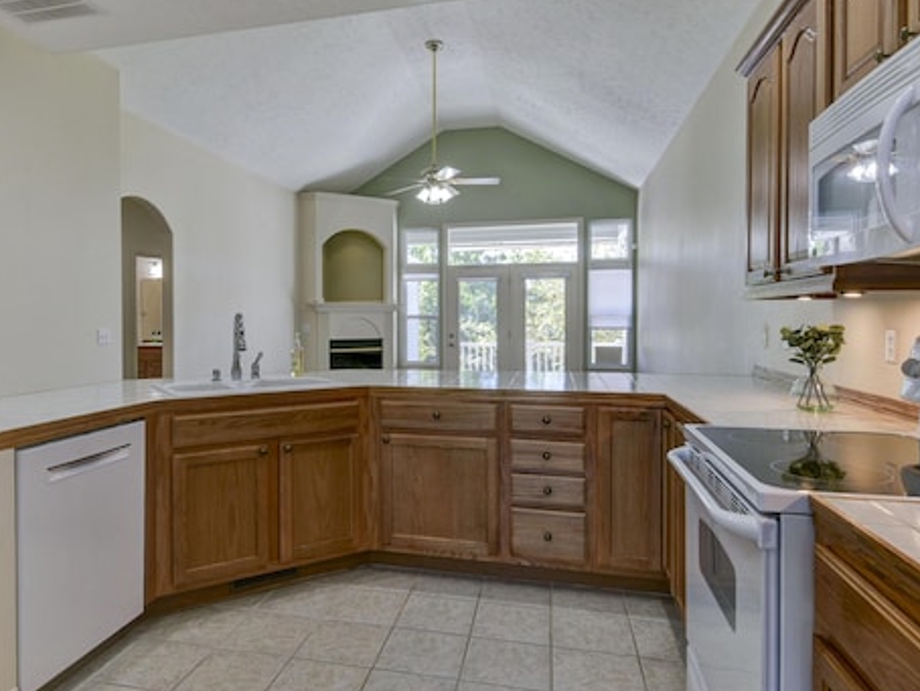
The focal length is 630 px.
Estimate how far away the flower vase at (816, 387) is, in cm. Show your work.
Opposite edges: (814, 366), (814, 412)
Real size ~ 15.8 cm
Apparent size = 412 - 366 = 46 px
Distance from the camera = focal length * real size / apparent size = 630 * 15.8 / 46 = 216.4 cm
